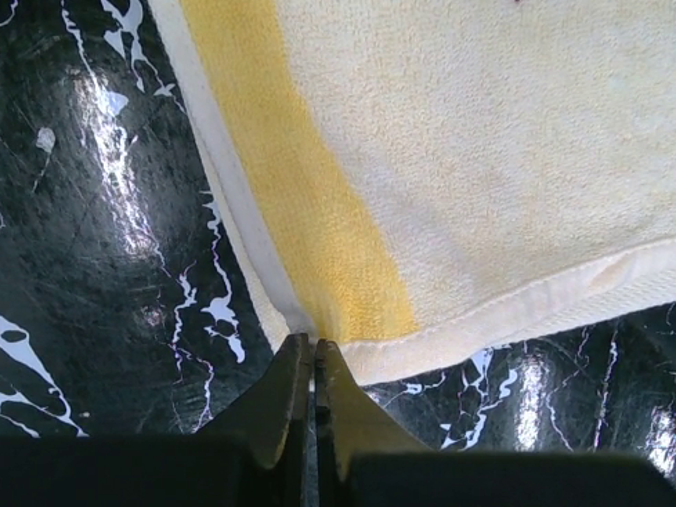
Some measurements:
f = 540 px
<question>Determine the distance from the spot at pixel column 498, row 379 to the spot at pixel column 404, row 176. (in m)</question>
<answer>0.096</answer>
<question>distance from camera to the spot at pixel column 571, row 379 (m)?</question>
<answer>0.213</answer>
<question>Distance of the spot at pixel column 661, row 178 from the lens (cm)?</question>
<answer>17.1</answer>
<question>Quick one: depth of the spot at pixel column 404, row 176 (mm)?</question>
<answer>158</answer>
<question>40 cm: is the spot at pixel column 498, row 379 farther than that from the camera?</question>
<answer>no</answer>
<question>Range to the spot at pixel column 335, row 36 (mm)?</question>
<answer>141</answer>
